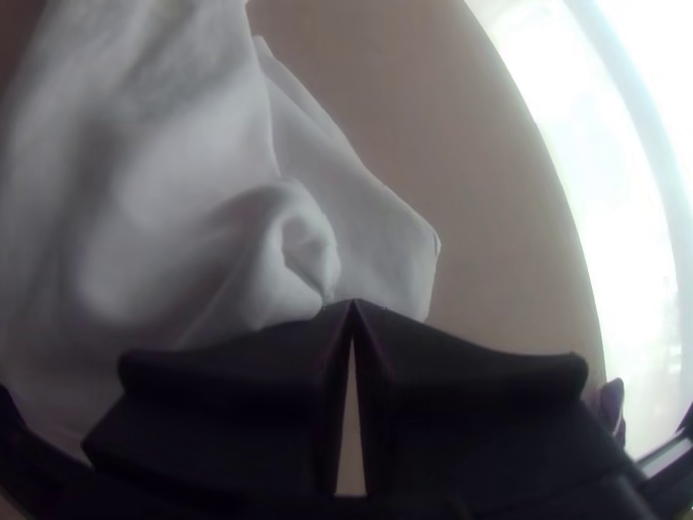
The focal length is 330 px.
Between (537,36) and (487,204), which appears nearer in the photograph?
(487,204)

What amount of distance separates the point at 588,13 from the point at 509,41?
173mm

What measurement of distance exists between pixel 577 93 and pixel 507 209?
35.0cm

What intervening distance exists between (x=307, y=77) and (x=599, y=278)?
48.9 centimetres

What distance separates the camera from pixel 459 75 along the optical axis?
0.982 feet

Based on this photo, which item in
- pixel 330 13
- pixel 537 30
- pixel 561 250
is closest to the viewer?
pixel 330 13

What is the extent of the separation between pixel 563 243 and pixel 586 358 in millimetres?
162

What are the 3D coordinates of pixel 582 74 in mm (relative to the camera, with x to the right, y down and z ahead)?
(403, -300, 386)

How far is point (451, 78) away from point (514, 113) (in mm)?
118

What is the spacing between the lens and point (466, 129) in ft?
0.922

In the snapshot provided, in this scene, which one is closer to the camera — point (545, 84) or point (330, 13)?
point (330, 13)

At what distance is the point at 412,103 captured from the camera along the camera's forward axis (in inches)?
9.81

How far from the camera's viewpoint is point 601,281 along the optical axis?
405mm

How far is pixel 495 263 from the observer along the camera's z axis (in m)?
0.263

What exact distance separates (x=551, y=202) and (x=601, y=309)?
0.674 ft

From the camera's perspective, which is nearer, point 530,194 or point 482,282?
point 482,282

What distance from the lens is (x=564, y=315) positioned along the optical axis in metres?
0.318

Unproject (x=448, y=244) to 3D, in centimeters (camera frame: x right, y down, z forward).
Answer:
(7.5, -1.1, 23.7)

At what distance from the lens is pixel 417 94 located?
0.256m

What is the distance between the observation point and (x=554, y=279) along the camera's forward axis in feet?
1.039

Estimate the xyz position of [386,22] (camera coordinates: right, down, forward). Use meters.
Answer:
(0.038, -0.229, 0.260)

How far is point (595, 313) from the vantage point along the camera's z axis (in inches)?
14.66

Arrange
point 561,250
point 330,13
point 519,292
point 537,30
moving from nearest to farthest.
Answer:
point 330,13 → point 519,292 → point 561,250 → point 537,30
